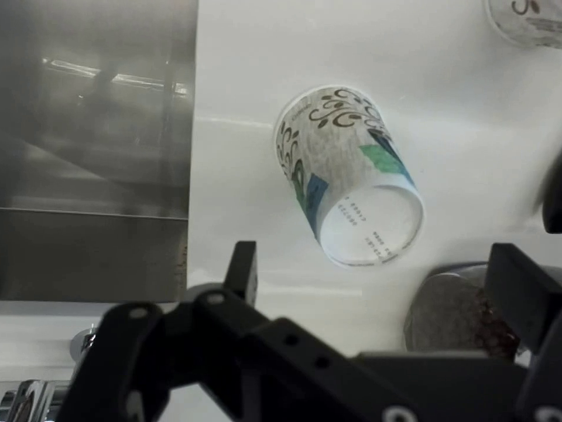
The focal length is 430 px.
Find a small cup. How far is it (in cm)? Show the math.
Pixel: (337, 156)
Edge pixels: (298, 202), (397, 152)
Size in pixels = sqrt((397 - 298)**2 + (202 - 152)**2) = 111 px
Real size ~ 6.5 cm
Distance from the camera = focal length * real size / size in pixels = 430 * 6.5 / 111 = 25.2 cm
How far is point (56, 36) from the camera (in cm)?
42.5
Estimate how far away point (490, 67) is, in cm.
31.0
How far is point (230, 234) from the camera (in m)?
0.36
